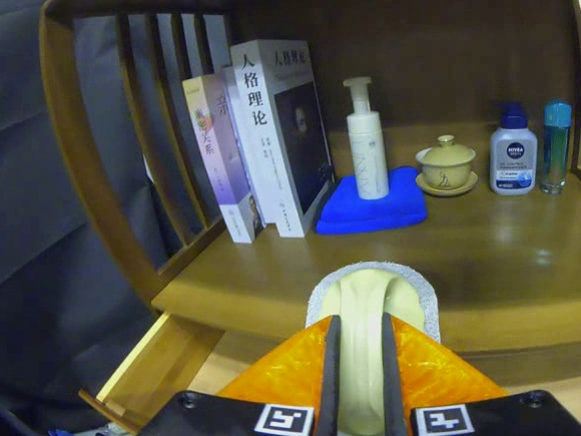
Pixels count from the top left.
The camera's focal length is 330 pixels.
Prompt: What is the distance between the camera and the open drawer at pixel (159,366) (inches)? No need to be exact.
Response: It's 12 inches away.

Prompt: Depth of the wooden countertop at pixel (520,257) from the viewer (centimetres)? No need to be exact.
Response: Around 26 centimetres.

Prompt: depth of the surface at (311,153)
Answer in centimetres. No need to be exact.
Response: 43 centimetres or so.

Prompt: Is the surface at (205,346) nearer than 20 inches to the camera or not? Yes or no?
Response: yes

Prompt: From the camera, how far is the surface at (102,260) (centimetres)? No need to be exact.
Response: Around 79 centimetres.

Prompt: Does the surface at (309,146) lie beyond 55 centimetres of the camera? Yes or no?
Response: no

